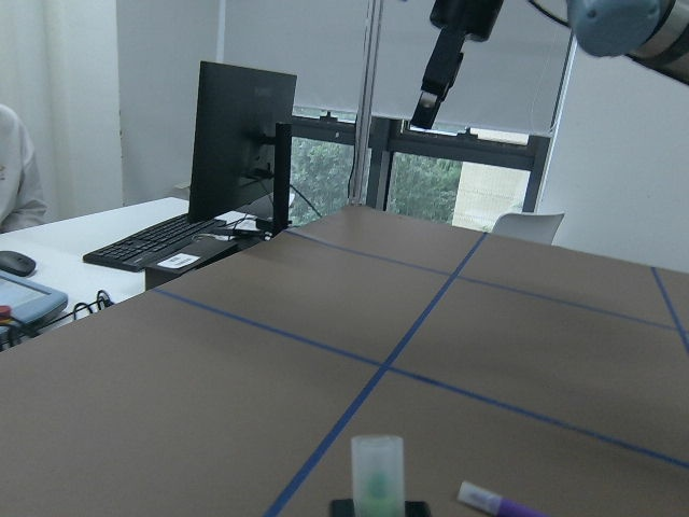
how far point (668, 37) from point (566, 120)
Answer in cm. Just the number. 185.8
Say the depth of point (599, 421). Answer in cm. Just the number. 58.2
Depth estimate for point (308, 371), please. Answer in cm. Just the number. 61.8
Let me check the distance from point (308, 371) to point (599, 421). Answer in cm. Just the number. 34.7
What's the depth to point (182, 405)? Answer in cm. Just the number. 53.0
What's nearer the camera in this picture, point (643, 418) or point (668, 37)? point (668, 37)
